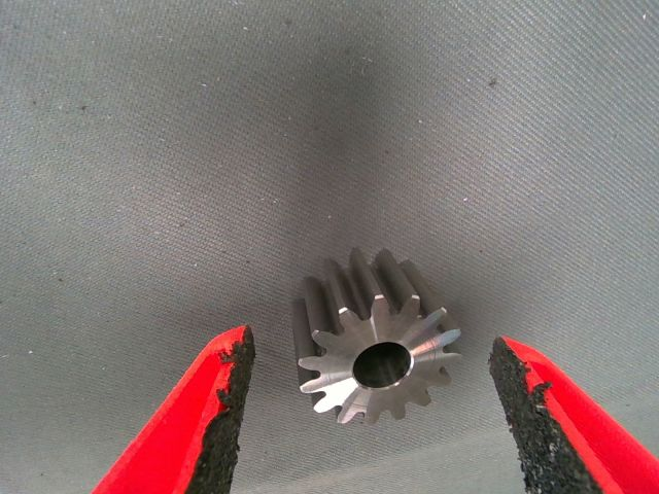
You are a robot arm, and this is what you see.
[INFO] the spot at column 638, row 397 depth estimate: 17 cm
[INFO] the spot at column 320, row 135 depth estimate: 10 cm
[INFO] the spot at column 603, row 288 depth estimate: 13 cm
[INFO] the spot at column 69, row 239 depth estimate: 10 cm
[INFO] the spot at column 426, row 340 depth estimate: 10 cm
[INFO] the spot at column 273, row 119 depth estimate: 9 cm
